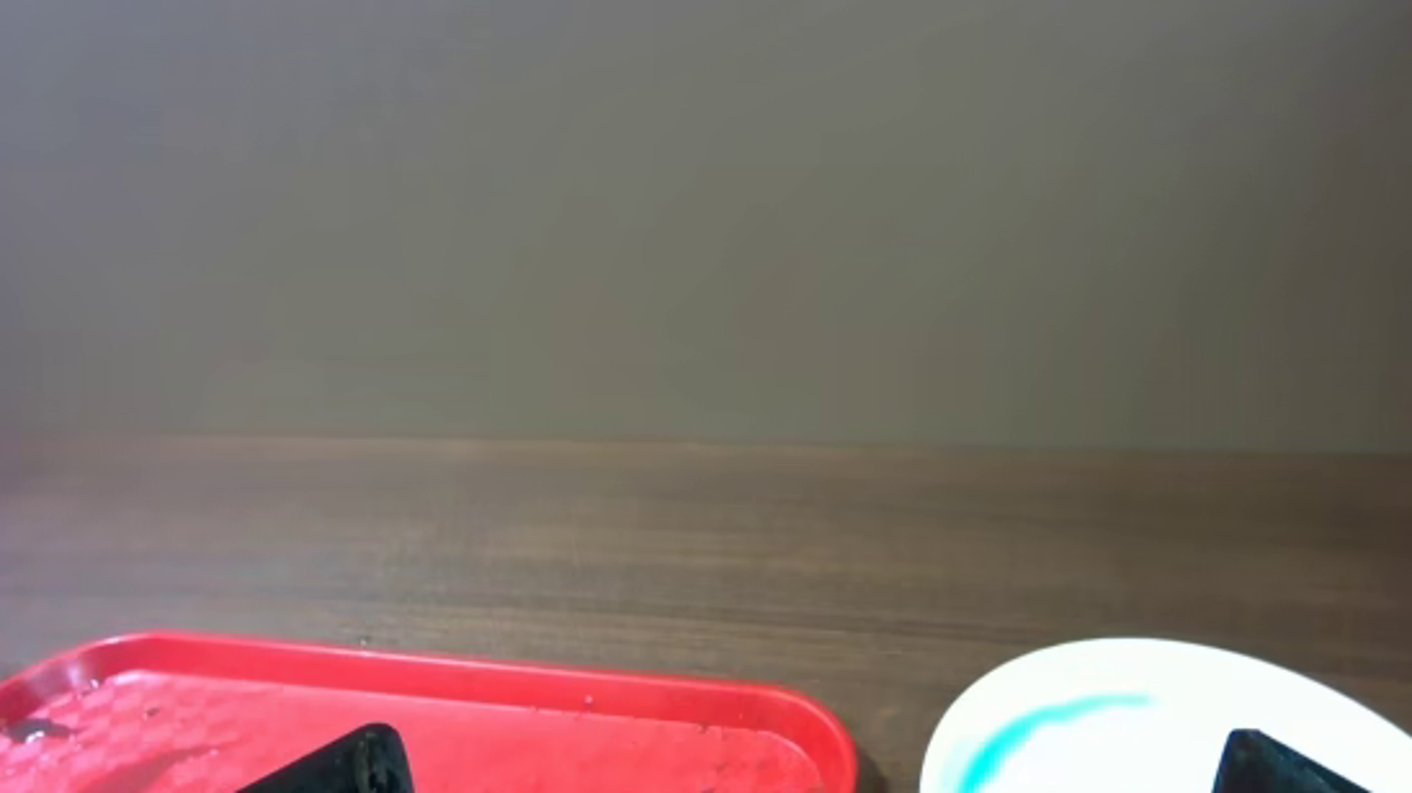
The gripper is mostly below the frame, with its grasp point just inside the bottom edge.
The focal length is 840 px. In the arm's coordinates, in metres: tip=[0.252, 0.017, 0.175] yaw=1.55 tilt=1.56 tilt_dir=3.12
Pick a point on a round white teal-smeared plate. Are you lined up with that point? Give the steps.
Round white teal-smeared plate: pixel (1073, 747)
Spot straight below the gripper: below the image
Error right in the image: about 0.098 m
Error up in the image: about 0.187 m
Image right, in the arm's axes = (cos(yaw), sin(yaw)) = (cos(1.55), sin(1.55)) = (0.021, 1.000)
Image up, in the arm's axes = (-sin(yaw), cos(yaw)) = (-1.000, 0.021)
Move = error right * image right + error up * image up = 0.098 * (0.021, 1.000) + 0.187 * (-1.000, 0.021) = (-0.185, 0.102) m
New position = tip + move = (0.252, 0.017) + (-0.185, 0.102) = (0.067, 0.119) m
Distance to move = sqrt((-0.185)^2 + 0.102^2) = 0.211 m
Lined up (within 0.02 m)? 0.211 >= 0.02, so no
